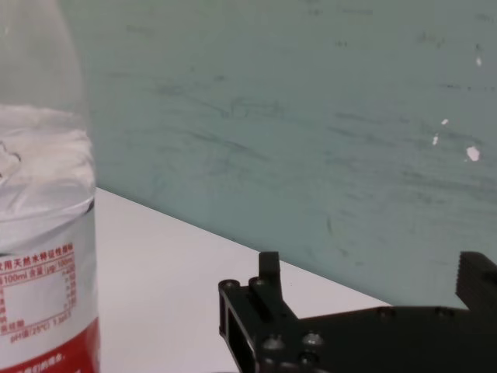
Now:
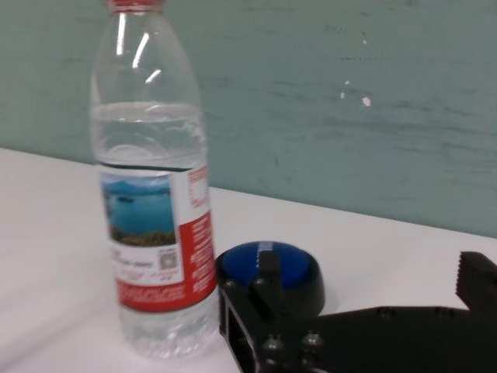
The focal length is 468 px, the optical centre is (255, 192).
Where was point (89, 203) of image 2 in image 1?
hidden
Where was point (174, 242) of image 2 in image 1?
out of view
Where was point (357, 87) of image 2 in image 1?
[461, 131]
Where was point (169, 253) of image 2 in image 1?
out of view
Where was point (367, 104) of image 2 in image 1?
[474, 158]
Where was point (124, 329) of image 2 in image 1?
out of view
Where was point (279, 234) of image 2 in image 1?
hidden
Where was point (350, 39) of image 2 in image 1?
[456, 56]
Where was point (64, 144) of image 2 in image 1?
[104, 170]
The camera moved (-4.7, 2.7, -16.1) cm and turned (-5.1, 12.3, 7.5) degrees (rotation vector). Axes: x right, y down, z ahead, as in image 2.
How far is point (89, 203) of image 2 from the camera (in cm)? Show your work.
Same point in image 1: hidden, so can't triangulate
Estimated depth: about 57.1 cm
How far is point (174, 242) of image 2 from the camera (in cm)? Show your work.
Same point in image 1: out of view, so can't triangulate
Estimated depth: about 26.4 cm
